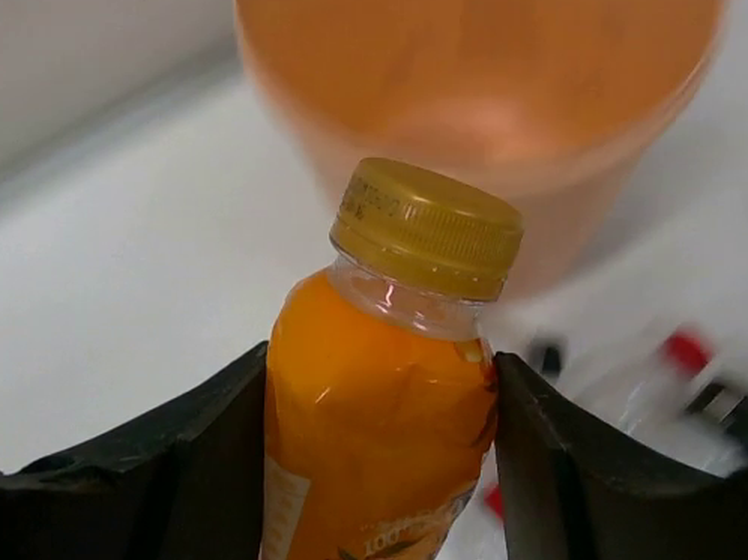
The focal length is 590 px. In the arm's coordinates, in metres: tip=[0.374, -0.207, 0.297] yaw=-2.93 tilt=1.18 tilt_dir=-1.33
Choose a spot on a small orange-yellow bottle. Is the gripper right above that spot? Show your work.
Small orange-yellow bottle: pixel (374, 440)
Going straight down, the gripper lands at: (387, 361)
Error right in the picture: about 0.002 m
Error up in the picture: about -0.021 m
Picture right, in the arm's axes = (cos(yaw), sin(yaw)) = (cos(-2.93), sin(-2.93)) = (-0.978, -0.210)
Picture up, in the arm's axes = (-sin(yaw), cos(yaw)) = (0.210, -0.978)
Move = error right * picture right + error up * picture up = 0.002 * (-0.978, -0.210) + (-0.021) * (0.210, -0.978) = (-0.006, 0.020) m
New position = tip + move = (0.374, -0.207) + (-0.006, 0.020) = (0.368, -0.187) m
Length of the move = sqrt((-0.006)^2 + 0.020^2) = 0.021 m
Lined up (within 0.02 m)? 0.021 >= 0.02, so no
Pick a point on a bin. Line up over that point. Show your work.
Bin: pixel (592, 185)
Going straight down, the gripper lands at: (387, 361)
Error right in the picture: about 0.088 m
Error up in the picture: about 0.114 m
Picture right, in the arm's axes = (cos(yaw), sin(yaw)) = (cos(-2.93), sin(-2.93)) = (-0.978, -0.210)
Picture up, in the arm's axes = (-sin(yaw), cos(yaw)) = (0.210, -0.978)
Move = error right * picture right + error up * picture up = 0.088 * (-0.978, -0.210) + 0.114 * (0.210, -0.978) = (-0.062, -0.130) m
New position = tip + move = (0.374, -0.207) + (-0.062, -0.130) = (0.312, -0.337) m
Length of the move = sqrt((-0.062)^2 + (-0.130)^2) = 0.144 m
Lined up before the move (within 0.02 m)? 0.144 >= 0.02, so no
